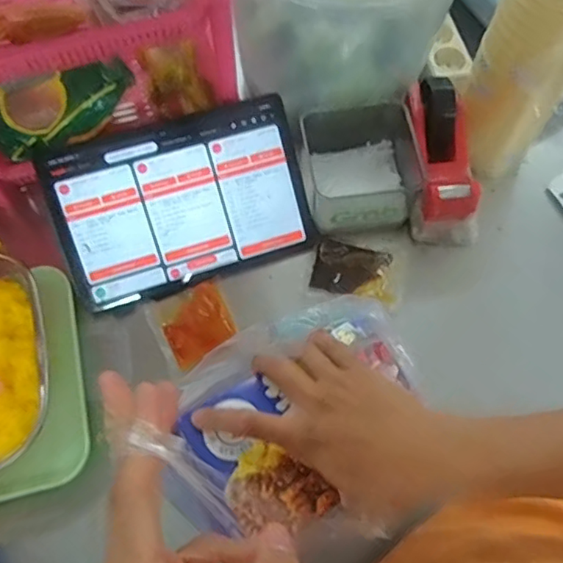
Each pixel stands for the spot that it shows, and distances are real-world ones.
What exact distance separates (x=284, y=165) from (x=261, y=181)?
0.030 meters

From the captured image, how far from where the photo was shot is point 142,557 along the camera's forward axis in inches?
8.86

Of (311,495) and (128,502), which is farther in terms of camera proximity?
(311,495)

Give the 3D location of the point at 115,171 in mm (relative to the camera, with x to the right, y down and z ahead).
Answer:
(-164, -109, 571)

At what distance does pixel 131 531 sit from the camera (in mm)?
228

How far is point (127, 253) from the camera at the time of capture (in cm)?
58.7

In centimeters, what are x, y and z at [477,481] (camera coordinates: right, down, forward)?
(11.4, 11.7, 33.6)

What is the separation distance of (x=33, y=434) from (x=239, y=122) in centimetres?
35.5

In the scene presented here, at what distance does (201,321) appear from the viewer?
0.592m

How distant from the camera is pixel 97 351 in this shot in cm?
57.9

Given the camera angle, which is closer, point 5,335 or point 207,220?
point 5,335

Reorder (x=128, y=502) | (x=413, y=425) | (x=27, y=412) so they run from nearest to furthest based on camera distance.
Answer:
(x=128, y=502) < (x=413, y=425) < (x=27, y=412)

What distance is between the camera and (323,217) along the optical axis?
60.4 centimetres

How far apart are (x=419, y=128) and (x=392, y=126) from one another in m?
0.060

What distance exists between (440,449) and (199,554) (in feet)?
0.501

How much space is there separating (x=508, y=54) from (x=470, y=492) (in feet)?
1.309

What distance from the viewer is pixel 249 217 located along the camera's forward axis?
1.995 ft

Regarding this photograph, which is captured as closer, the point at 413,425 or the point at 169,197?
the point at 413,425

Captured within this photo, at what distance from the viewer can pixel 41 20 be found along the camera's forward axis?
52.5cm

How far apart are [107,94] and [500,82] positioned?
397mm

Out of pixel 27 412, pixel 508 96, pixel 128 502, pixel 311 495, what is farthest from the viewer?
pixel 508 96

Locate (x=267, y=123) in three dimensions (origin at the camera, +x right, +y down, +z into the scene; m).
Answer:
(-0.015, -0.163, 0.593)

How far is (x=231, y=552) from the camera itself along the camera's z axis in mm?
289
